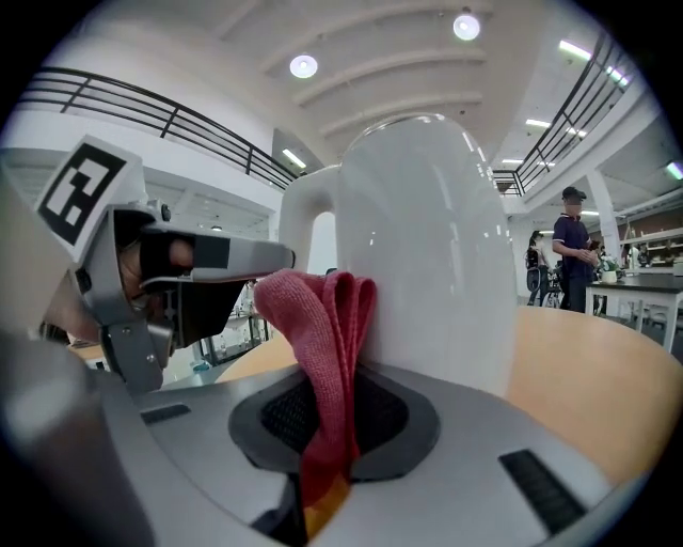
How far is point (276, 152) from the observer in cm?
430.6

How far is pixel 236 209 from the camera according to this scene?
9.336 ft

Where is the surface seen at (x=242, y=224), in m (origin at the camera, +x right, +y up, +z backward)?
(-2.389, 1.403, -3.634)

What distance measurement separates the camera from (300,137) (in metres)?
3.707

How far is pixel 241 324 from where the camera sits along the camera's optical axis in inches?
85.64

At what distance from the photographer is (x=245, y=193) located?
2243mm

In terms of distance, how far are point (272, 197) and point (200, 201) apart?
1.348 metres

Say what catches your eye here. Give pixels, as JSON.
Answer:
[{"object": "folded red cloth", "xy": [319, 319]}]

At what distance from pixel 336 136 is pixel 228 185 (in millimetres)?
5072

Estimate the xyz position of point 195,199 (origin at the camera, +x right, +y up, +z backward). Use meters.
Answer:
(-2.461, 1.412, -2.101)

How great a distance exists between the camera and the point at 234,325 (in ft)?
6.829

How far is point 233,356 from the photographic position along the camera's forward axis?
1915 mm

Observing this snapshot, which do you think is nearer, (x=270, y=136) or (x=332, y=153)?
(x=270, y=136)

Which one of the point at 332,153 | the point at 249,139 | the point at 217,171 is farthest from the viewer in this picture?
the point at 332,153

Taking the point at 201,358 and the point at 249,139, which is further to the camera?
the point at 249,139

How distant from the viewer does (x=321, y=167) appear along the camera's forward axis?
5.000 metres

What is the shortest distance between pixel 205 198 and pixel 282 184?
174.0cm

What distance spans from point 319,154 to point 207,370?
6.128 meters
